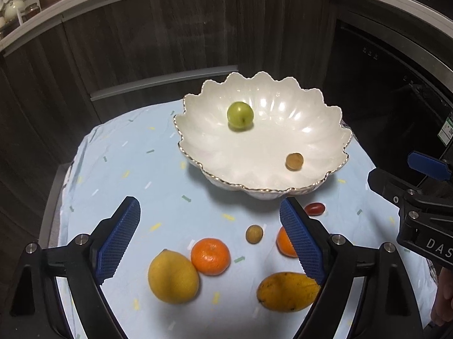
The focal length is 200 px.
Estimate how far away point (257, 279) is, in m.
0.193
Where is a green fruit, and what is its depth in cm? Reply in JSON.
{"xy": [240, 115], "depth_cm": 34.4}
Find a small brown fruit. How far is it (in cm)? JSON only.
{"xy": [294, 160], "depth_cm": 28.5}
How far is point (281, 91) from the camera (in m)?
0.381
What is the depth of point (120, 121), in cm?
41.3
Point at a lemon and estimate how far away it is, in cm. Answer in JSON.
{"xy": [173, 277], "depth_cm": 16.2}
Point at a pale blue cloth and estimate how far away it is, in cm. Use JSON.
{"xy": [121, 158], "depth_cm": 33.7}
